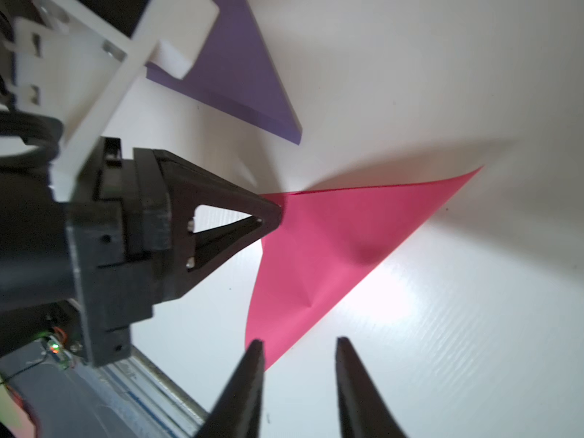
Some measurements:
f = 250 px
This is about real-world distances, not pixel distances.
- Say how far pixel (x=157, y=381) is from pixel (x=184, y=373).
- 55 mm.
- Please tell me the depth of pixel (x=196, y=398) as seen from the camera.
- 276 mm.
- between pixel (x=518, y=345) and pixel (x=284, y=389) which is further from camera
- Pixel (x=284, y=389).
